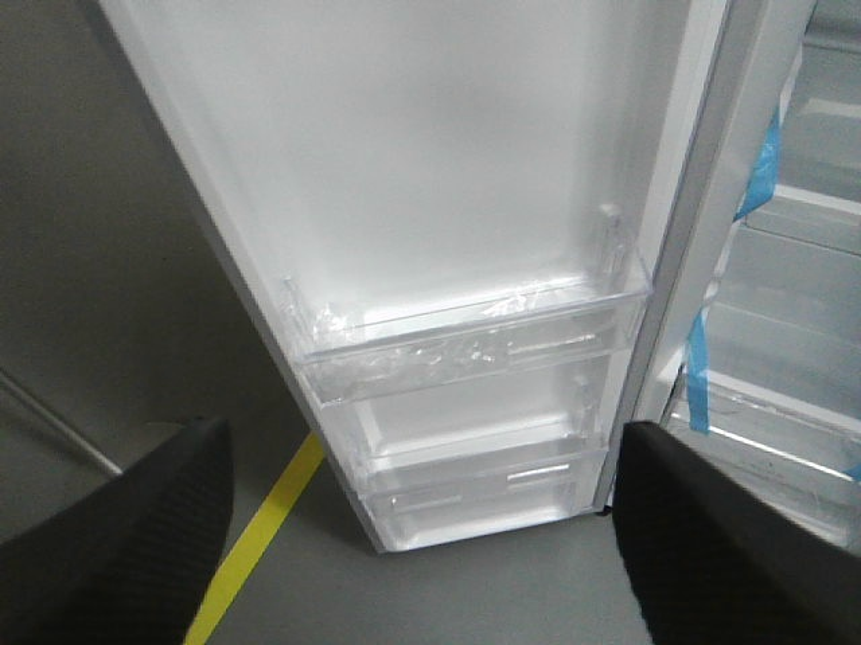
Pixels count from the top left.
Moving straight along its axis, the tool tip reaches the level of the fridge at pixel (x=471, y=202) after 0.40 m.
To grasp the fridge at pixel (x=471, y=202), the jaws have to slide right.
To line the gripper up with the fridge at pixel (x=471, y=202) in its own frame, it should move 0.03 m right and 0.04 m down.
